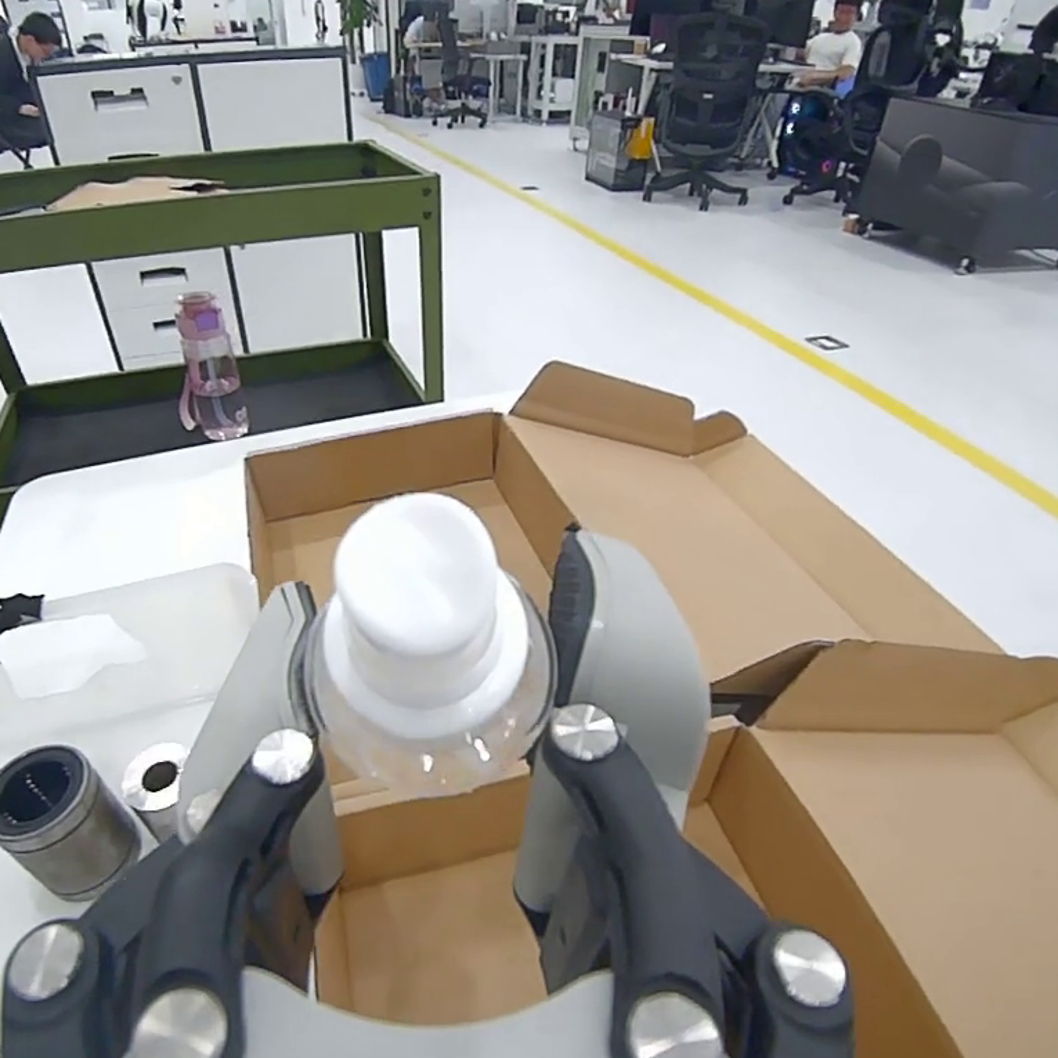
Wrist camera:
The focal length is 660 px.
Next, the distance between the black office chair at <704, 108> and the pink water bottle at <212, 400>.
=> That's roughly 338.8 cm.
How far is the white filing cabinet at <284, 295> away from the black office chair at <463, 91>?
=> Around 425.8 cm.
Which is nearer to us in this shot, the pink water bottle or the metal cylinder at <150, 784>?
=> The metal cylinder, I think.
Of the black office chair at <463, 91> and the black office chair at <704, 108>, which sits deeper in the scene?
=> I think the black office chair at <463, 91>.
